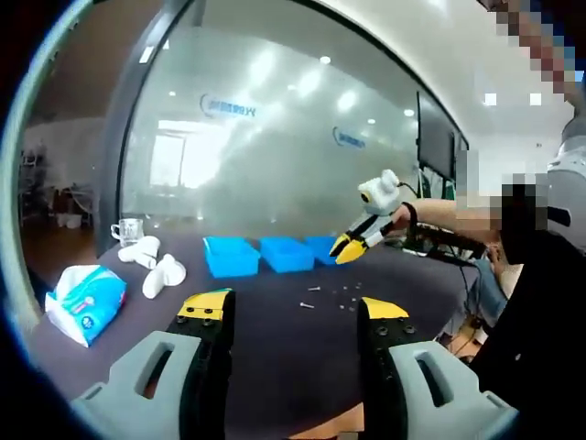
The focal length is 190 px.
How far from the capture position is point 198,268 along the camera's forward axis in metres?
0.411

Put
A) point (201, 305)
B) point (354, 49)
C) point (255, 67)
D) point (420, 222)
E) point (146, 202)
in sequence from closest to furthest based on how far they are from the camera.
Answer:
point (201, 305) < point (420, 222) < point (146, 202) < point (255, 67) < point (354, 49)

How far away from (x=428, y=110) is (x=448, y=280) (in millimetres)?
839

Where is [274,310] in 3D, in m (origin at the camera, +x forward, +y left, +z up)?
(0.298, 0.041, -0.165)

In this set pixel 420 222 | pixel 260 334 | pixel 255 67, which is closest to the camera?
pixel 260 334

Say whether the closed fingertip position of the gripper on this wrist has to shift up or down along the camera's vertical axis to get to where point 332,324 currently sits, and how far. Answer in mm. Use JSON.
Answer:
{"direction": "down", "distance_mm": 128}

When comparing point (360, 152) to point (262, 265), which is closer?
point (262, 265)

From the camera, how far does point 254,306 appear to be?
300mm

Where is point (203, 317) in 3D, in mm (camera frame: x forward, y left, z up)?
(71, 43, -48)

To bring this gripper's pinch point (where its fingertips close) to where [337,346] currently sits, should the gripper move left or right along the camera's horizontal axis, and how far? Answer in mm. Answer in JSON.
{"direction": "right", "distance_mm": 56}

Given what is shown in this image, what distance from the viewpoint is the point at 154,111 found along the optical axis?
51.2cm

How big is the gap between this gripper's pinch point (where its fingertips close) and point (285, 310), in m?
0.214

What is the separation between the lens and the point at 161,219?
0.599 meters

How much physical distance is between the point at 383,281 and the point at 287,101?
799 mm

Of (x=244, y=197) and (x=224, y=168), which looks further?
(x=244, y=197)

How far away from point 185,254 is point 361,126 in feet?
3.491

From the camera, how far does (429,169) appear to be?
78.8 cm

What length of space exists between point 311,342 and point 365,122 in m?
1.139

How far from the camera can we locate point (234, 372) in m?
0.151

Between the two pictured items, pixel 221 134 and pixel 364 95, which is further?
pixel 364 95

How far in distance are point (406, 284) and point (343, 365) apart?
0.332m

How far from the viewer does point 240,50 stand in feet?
2.028

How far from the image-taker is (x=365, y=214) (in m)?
0.398

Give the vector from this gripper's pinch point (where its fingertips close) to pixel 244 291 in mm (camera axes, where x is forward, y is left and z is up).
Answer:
(225, 102, -103)

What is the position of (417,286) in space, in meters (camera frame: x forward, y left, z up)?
(0.406, -0.306, -0.190)

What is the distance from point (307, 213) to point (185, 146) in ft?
1.979

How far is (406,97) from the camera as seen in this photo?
1.244m
